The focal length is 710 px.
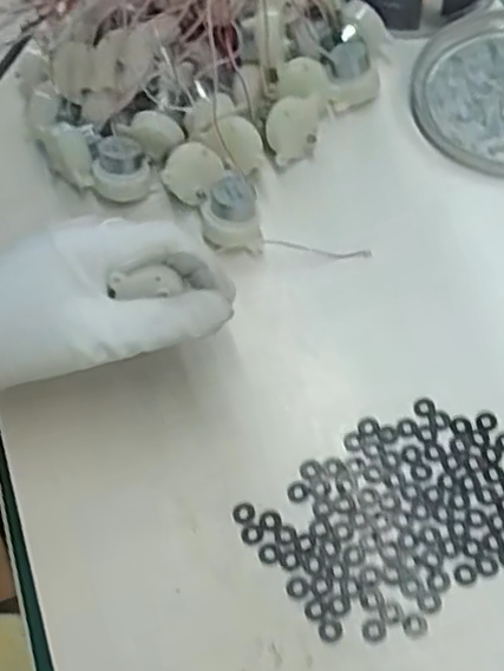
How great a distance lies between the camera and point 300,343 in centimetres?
38.0

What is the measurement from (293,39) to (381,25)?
0.065 m

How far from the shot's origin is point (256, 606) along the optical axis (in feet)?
1.018

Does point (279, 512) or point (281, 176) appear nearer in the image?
point (279, 512)

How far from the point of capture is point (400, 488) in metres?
0.333

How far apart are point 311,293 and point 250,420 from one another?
83mm

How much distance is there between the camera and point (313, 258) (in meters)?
0.404

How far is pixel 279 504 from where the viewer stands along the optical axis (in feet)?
1.095

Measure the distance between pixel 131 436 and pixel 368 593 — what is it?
0.137 meters

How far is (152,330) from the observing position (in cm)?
31.7

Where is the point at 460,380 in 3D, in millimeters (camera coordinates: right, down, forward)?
(108, 24, 359)

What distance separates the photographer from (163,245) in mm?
327

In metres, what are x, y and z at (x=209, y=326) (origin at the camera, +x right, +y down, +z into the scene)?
(-0.018, -0.003, 0.322)

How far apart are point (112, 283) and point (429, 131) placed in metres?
0.235

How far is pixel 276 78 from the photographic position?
1.452ft

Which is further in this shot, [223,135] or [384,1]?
[384,1]

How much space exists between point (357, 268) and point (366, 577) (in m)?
0.172

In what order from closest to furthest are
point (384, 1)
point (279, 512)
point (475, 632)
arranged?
1. point (475, 632)
2. point (279, 512)
3. point (384, 1)

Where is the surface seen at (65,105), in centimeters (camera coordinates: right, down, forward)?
(-10.7, -13.1, 44.4)

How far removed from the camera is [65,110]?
0.446m

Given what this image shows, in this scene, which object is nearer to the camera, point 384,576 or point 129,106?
point 384,576

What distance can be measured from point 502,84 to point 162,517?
1.118ft

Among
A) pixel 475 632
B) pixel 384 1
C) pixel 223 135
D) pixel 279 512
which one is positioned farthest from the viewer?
pixel 384 1
